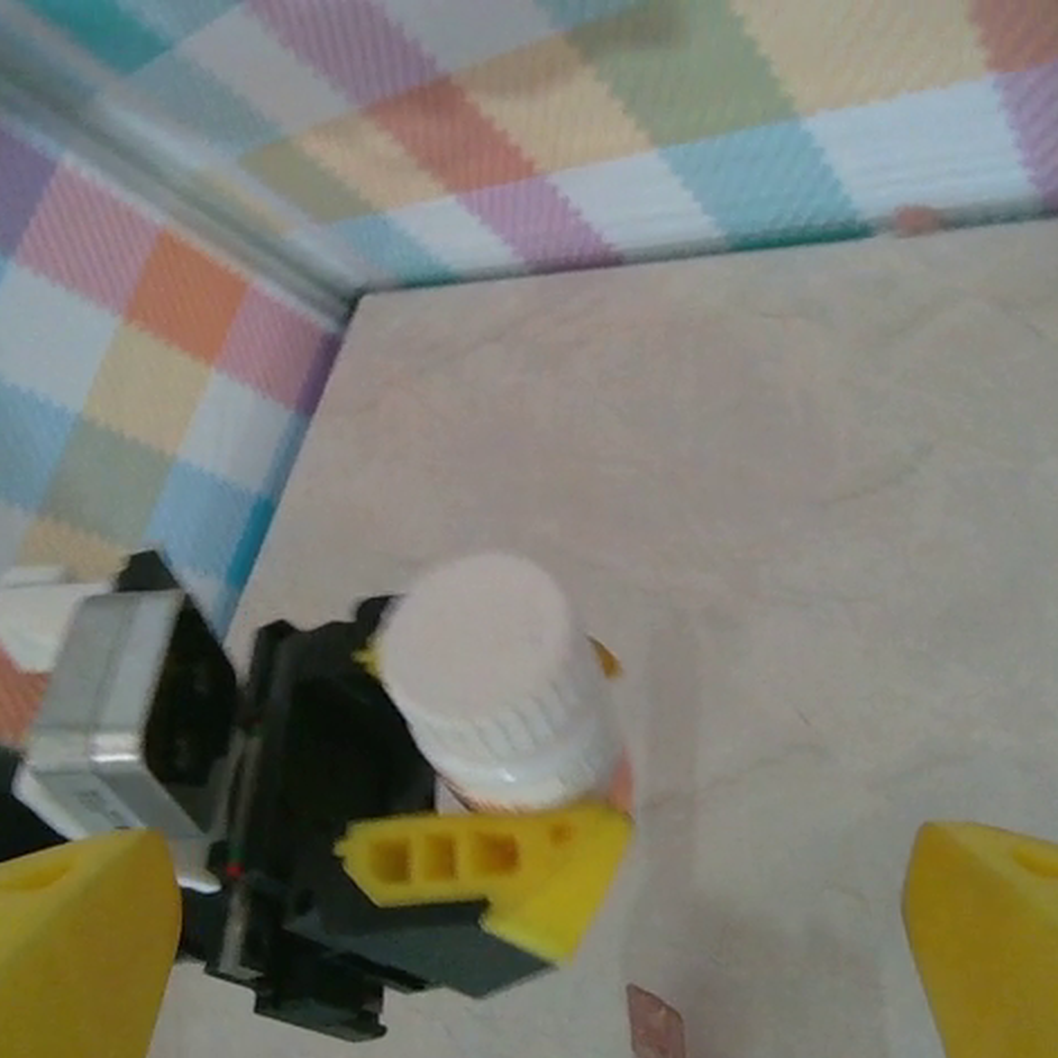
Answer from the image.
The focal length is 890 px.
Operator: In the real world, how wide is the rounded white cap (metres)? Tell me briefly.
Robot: Close to 0.039 m.
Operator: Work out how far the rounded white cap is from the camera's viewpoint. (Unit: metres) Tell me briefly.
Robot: Its depth is about 0.170 m.
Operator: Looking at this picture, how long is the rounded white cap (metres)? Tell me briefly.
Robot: Maybe 0.056 m.
